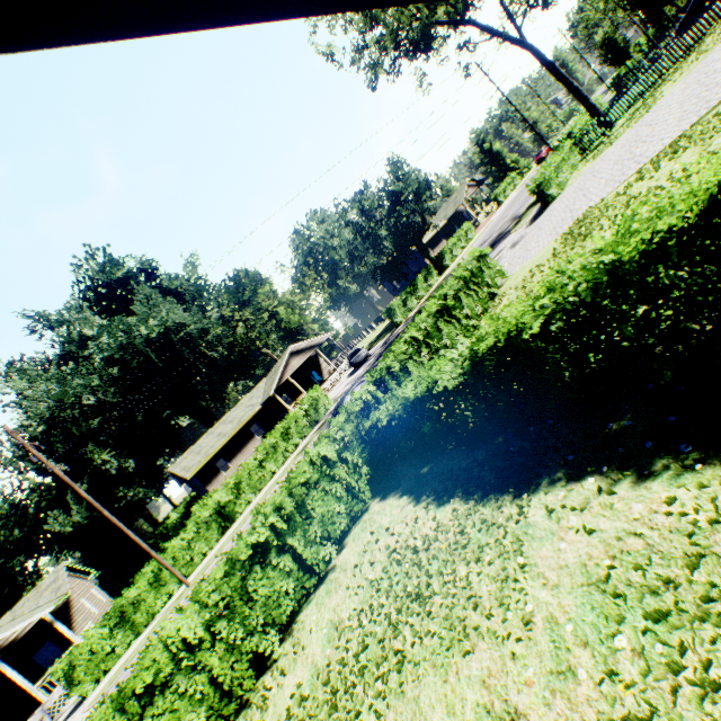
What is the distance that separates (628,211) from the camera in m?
9.15

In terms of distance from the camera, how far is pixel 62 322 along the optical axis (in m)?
53.0

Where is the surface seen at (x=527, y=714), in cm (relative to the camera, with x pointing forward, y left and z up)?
(311, -144, -306)

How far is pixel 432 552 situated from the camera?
595 centimetres

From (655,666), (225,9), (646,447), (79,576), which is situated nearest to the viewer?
(225,9)

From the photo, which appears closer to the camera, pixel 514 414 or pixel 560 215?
pixel 514 414

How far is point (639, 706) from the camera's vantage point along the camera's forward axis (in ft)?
8.32

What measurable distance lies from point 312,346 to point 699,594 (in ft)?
131

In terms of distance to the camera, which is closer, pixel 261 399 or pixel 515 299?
pixel 515 299

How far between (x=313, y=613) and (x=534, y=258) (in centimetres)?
1397

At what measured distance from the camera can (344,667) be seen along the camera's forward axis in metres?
5.50

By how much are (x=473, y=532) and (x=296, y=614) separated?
16.1 feet

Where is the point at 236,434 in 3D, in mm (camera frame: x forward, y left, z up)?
(39188, 13532, -8021)

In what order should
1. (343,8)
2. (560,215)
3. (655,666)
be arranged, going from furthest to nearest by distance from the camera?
1. (560,215)
2. (655,666)
3. (343,8)

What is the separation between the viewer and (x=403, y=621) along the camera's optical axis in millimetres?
5293

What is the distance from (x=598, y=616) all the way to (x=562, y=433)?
9.13ft

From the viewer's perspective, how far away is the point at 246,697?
6859mm

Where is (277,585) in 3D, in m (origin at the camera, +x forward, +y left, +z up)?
(7.58, 1.74, -4.72)

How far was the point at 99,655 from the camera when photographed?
18.0 m

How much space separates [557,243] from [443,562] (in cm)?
1165

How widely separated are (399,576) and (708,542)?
449cm

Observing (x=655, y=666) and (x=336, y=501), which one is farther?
(x=336, y=501)

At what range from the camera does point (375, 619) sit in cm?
569
